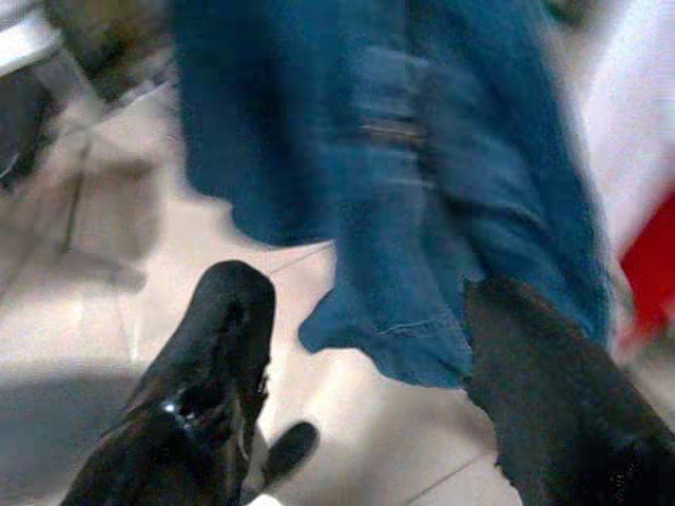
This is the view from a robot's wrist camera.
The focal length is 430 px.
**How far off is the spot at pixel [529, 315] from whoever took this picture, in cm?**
7.5

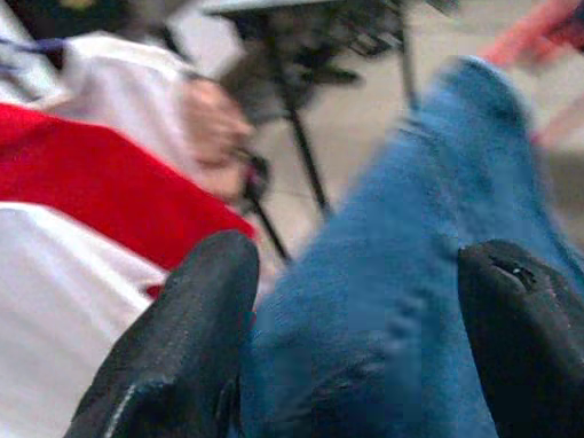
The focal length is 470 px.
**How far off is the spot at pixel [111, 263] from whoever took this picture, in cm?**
52.3

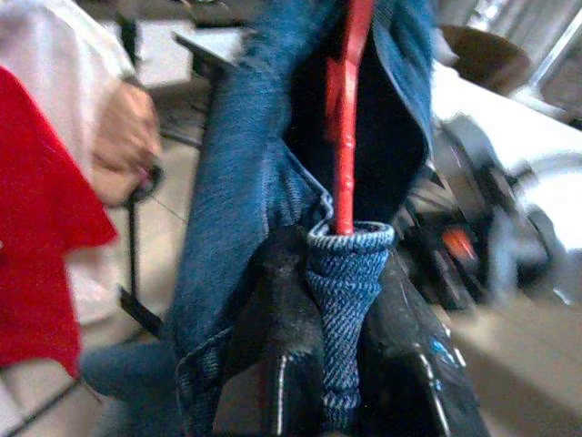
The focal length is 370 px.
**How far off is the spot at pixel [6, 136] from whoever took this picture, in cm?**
37.3

